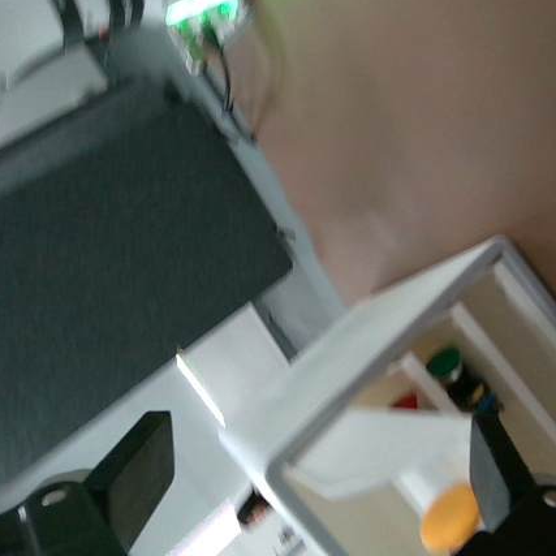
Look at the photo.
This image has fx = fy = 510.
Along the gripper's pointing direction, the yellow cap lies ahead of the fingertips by 92 mm.
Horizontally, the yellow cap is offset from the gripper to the right.
